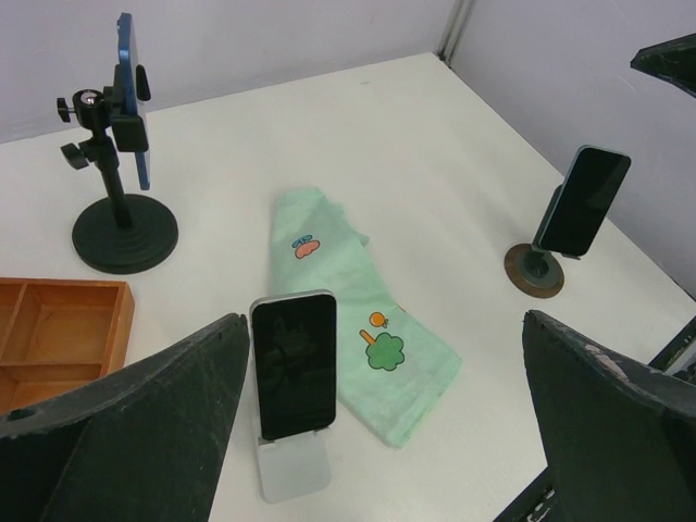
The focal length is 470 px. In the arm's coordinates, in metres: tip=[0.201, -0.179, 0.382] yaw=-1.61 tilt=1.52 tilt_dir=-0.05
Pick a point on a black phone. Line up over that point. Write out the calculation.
Black phone: pixel (295, 320)
Spot straight below the gripper: (296, 511)
Gap right in the picture ≈ -0.026 m
Gap up in the picture ≈ 0.115 m
Picture right, in the arm's axes = (cos(yaw), sin(yaw)) = (cos(-1.61), sin(-1.61)) = (-0.039, -0.999)
Picture up, in the arm's axes = (-sin(yaw), cos(yaw)) = (0.999, -0.039)
Move = gap right * picture right + gap up * picture up = -0.026 * (-0.039, -0.999) + 0.115 * (0.999, -0.039) = (0.116, 0.021) m
Target = tip + move = (0.201, -0.179) + (0.116, 0.021) = (0.317, -0.158) m
Distance to move = sqrt(0.116^2 + 0.021^2) = 0.118 m
Lined up already (within 0.02 m)? 0.118 >= 0.02, so no
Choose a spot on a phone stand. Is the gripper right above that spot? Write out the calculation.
Phone stand: pixel (295, 470)
Spot straight below the gripper: (296, 511)
Gap right in the picture ≈ -0.005 m
Gap up in the picture ≈ 0.037 m
Picture right, in the arm's axes = (cos(yaw), sin(yaw)) = (cos(-1.61), sin(-1.61)) = (-0.039, -0.999)
Picture up, in the arm's axes = (-sin(yaw), cos(yaw)) = (0.999, -0.039)
Move = gap right * picture right + gap up * picture up = -0.005 * (-0.039, -0.999) + 0.037 * (0.999, -0.039) = (0.037, 0.004) m
Target = tip + move = (0.201, -0.179) + (0.037, 0.004) = (0.238, -0.175) m
Distance to move = sqrt(0.037^2 + 0.004^2) = 0.037 m
Lined up (within 0.02 m)? 0.037 >= 0.02, so no
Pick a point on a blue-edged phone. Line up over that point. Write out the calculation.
Blue-edged phone: pixel (127, 54)
Spot straight below the gripper: (296, 511)
Gap right in the picture ≈ -0.179 m
Gap up in the picture ≈ 0.268 m
Picture right, in the arm's axes = (cos(yaw), sin(yaw)) = (cos(-1.61), sin(-1.61)) = (-0.039, -0.999)
Picture up, in the arm's axes = (-sin(yaw), cos(yaw)) = (0.999, -0.039)
Move = gap right * picture right + gap up * picture up = -0.179 * (-0.039, -0.999) + 0.268 * (0.999, -0.039) = (0.275, 0.168) m
Target = tip + move = (0.201, -0.179) + (0.275, 0.168) = (0.476, -0.011) m
Distance to move = sqrt(0.275^2 + 0.168^2) = 0.322 m
Lined up already (within 0.02 m)? 0.322 >= 0.02, so no
